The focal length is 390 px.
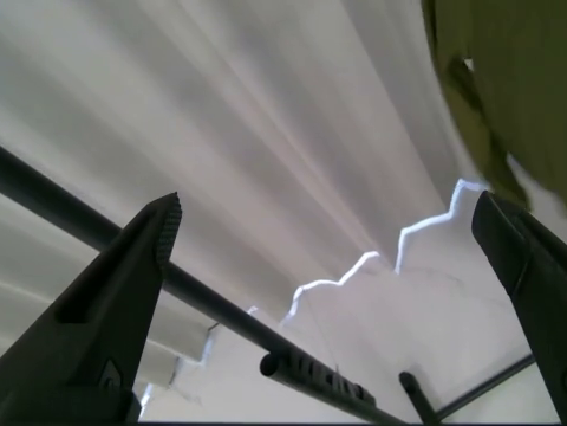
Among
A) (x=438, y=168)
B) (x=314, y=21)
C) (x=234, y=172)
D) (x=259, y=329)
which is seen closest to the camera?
(x=259, y=329)

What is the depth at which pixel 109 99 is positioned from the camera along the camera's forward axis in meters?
0.796

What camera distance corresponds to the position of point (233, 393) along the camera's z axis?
4.228 feet

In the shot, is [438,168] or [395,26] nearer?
[395,26]

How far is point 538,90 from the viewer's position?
408 millimetres

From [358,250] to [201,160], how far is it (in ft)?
2.105

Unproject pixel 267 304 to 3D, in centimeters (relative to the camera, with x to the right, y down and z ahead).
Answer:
(-5.3, 30.3, 126.8)

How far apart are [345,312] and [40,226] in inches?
34.94

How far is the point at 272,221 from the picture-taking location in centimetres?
112.6

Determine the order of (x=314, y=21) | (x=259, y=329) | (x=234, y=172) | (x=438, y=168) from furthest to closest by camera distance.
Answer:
1. (x=438, y=168)
2. (x=234, y=172)
3. (x=314, y=21)
4. (x=259, y=329)

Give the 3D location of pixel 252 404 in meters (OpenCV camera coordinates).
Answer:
(-0.101, 0.614, 1.229)

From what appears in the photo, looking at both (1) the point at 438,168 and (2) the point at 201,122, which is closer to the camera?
(2) the point at 201,122

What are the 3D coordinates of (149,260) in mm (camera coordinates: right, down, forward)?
(-63, 23, 182)

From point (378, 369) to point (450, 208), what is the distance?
560 mm

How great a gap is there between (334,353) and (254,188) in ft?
1.869

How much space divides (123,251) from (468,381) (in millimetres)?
1023

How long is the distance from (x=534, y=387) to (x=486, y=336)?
15.1 centimetres

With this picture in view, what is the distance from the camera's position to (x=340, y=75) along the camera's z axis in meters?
0.914

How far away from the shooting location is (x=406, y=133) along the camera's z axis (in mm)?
1065

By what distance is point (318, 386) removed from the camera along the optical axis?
464 mm

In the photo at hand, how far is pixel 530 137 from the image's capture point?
0.454 metres

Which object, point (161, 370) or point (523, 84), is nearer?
point (523, 84)

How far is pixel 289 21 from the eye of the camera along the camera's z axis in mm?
811
